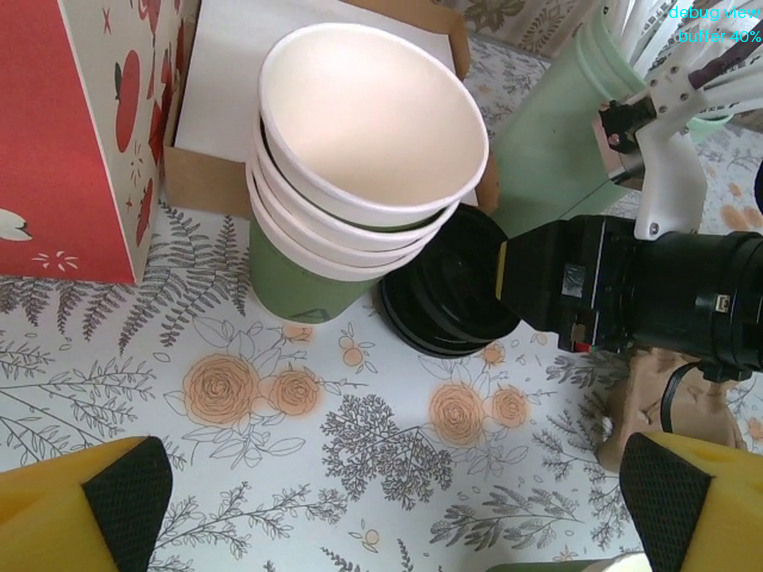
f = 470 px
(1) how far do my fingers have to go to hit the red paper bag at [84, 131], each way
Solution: left 10.6 centimeters, up 5.1 centimeters and forward 9.6 centimeters
